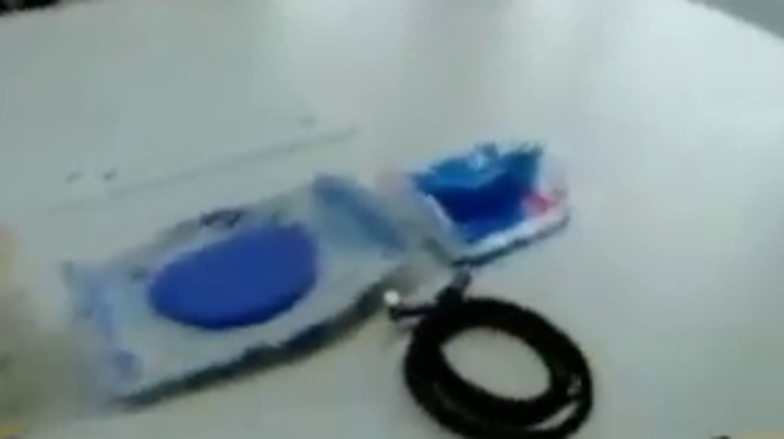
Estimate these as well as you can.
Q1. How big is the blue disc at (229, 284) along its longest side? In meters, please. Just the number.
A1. 0.106

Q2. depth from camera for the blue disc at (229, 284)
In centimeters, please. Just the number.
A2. 34.1

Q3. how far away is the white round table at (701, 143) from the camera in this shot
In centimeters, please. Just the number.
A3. 63.5

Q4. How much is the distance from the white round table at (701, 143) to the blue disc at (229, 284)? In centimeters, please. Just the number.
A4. 58.6

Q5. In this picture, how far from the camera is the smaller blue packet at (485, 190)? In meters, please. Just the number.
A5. 0.432

